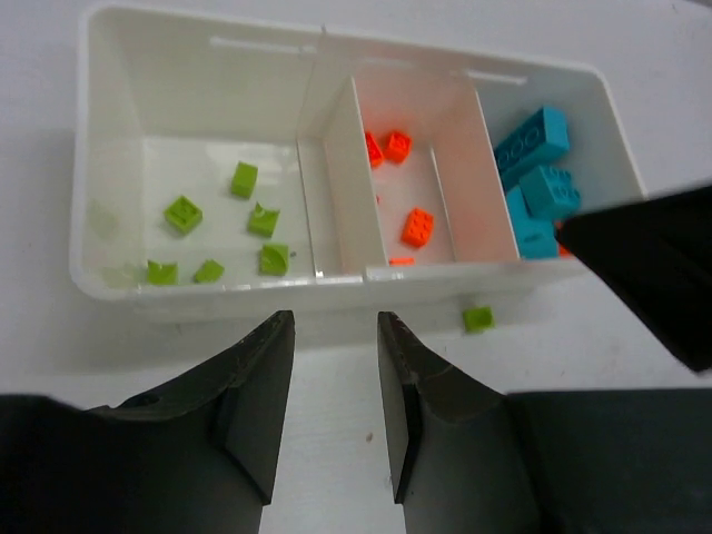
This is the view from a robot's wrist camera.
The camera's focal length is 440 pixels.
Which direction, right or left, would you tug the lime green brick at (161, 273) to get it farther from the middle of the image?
left
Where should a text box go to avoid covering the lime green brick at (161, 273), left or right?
right
